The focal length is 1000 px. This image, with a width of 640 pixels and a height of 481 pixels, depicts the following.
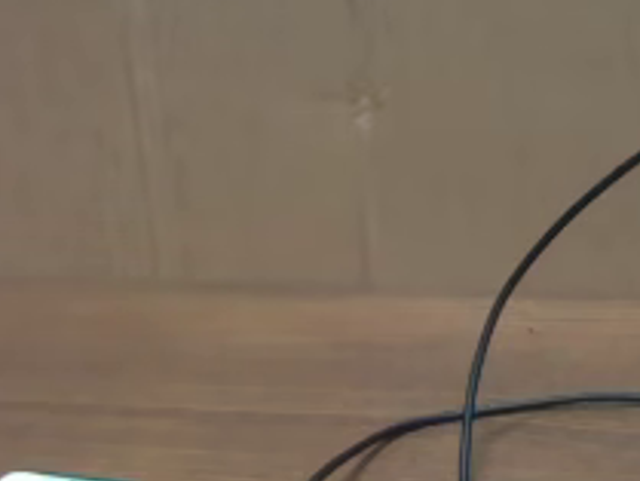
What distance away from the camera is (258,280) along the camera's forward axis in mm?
685

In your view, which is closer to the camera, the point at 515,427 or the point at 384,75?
the point at 515,427

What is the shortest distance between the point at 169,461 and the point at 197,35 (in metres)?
0.280

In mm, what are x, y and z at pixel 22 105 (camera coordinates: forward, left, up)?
(696, 188, 85)

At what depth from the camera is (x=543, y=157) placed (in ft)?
1.968

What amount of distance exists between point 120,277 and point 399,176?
214 millimetres

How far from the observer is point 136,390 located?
56.0cm

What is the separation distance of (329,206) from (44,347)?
0.632 feet

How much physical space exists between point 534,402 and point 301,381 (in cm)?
13.1

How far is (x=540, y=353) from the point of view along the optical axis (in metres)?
0.553

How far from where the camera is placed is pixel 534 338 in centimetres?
57.1

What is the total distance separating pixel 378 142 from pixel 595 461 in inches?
10.32

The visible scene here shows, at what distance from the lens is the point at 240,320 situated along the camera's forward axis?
0.637 metres

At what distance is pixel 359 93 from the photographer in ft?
2.045

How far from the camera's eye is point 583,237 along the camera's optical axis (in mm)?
607

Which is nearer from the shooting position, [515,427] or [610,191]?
[515,427]

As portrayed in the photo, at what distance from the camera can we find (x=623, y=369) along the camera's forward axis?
0.522m

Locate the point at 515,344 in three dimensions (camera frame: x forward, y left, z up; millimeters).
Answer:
(565, -114, -60)

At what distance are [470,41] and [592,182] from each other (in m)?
0.111

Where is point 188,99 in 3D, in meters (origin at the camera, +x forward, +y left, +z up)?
(0.660, 0.079, 0.087)

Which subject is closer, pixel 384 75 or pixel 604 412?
pixel 604 412
